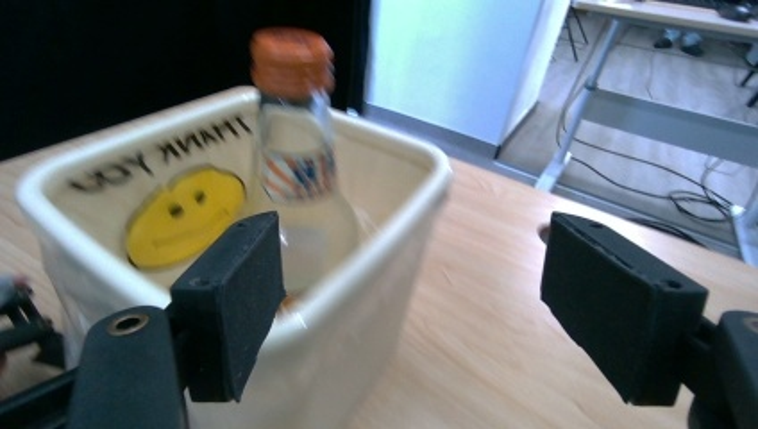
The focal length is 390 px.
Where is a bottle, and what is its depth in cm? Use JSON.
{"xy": [294, 79], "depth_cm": 13.9}
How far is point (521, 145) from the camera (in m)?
2.022
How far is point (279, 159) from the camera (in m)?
0.148
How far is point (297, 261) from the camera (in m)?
0.164
